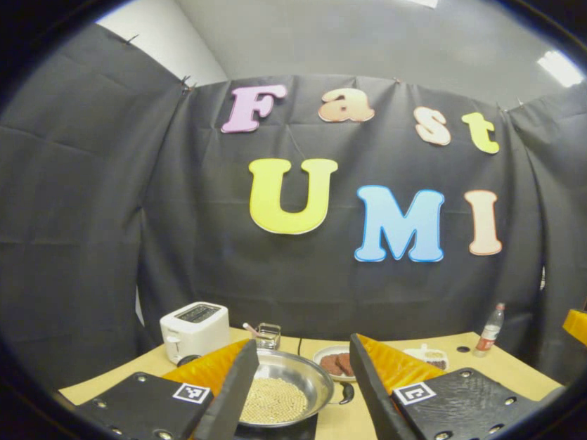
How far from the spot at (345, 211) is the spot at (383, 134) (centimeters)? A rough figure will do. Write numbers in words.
Forty-five centimetres

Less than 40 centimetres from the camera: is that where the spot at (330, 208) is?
No

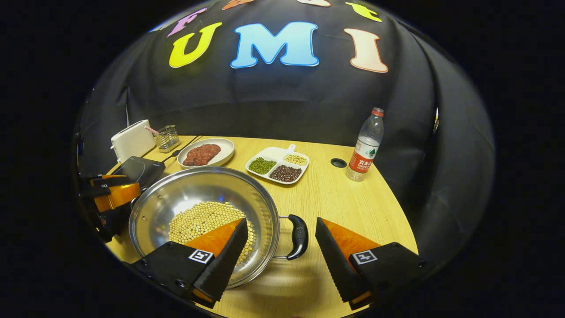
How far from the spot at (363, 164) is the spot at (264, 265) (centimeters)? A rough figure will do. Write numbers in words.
Thirty-five centimetres

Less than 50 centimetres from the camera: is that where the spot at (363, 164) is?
Yes

